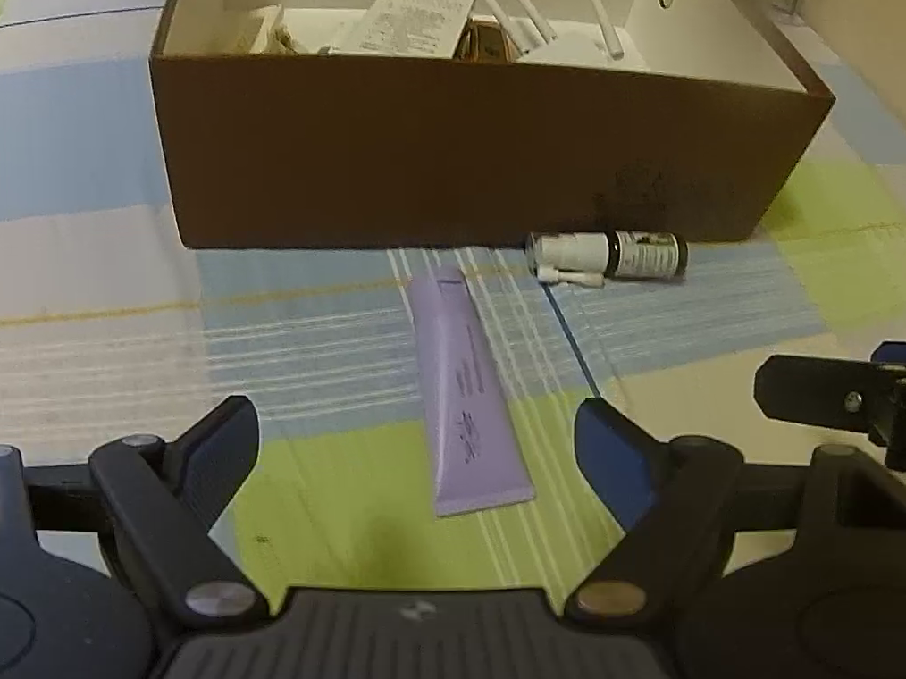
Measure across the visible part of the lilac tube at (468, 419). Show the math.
True size ≈ 11.1 cm
Edge pixels: (439, 267), (486, 509)
Size in pixels = sqrt((486 - 439)^2 + (509 - 267)^2) = 247 px
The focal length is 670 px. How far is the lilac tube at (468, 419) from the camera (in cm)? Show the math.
Depth = focal length * true size / size in pixels = 670 * 11.1 / 247 = 30.1 cm
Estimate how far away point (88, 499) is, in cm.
8.4
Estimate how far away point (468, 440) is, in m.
0.274
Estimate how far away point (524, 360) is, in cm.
32.0
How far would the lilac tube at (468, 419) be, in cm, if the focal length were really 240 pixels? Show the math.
Depth = focal length * true size / size in pixels = 240 * 11.1 / 247 = 10.8 cm
